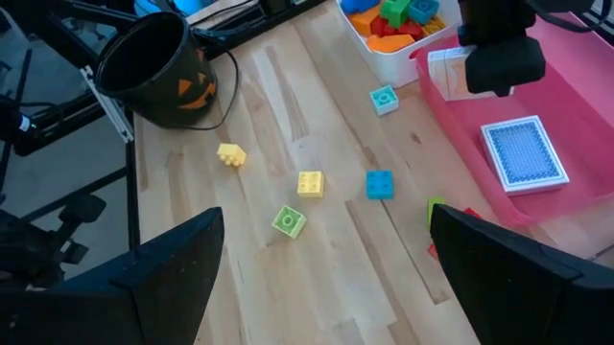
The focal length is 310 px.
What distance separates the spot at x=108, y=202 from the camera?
22 inches

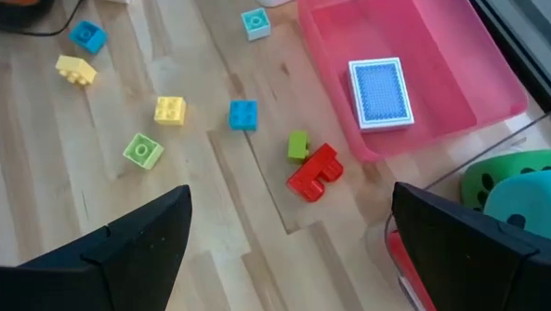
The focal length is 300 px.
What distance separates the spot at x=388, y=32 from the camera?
16 inches

